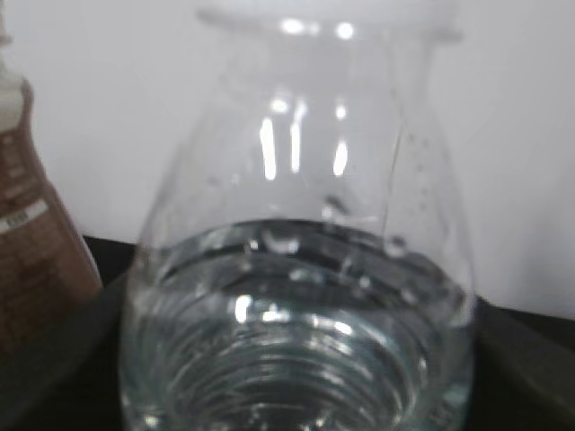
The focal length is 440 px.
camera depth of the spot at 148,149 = 0.26 meters.
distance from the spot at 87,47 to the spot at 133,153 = 0.06 meters.
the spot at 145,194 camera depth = 0.27 meters.
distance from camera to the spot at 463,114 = 0.22 meters.
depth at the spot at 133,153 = 0.26 meters.
